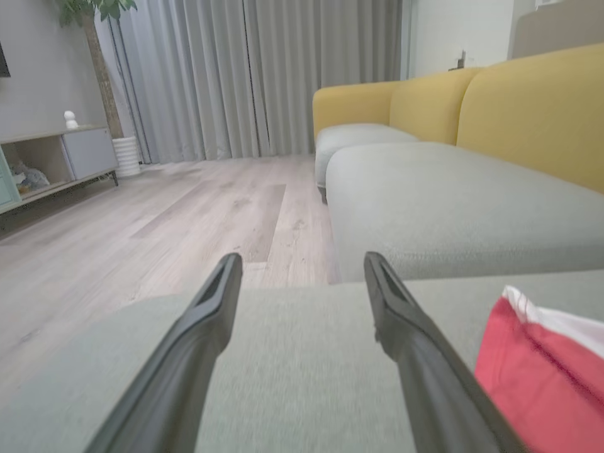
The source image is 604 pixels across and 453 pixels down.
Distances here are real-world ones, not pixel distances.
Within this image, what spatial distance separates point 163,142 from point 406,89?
2685mm

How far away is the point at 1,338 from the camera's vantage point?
86.0 cm

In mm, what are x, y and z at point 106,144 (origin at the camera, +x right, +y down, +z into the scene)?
(-1560, -655, 2443)

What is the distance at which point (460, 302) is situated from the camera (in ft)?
0.972

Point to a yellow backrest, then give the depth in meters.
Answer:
(579, 125), 0.768 meters

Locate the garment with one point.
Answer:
(585, 378)

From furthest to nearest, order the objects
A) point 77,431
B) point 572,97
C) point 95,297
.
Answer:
point 95,297 > point 572,97 > point 77,431

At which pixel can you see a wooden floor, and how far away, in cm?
(151,220), 174.3 cm

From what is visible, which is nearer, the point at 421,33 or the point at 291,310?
the point at 291,310

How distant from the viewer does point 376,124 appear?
2.359m

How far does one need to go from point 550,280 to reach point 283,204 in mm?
1614

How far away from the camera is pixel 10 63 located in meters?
2.010

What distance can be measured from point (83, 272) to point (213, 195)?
1.043 metres

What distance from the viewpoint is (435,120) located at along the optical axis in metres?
1.637

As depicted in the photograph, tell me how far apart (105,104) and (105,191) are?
0.858 metres

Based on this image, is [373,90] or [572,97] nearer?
[572,97]

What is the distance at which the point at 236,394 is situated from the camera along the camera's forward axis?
8.44 inches

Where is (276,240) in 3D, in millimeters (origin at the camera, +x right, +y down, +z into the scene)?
(-115, 61, 1386)

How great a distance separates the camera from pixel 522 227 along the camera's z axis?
1.665 ft

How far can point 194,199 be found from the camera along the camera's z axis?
2083mm
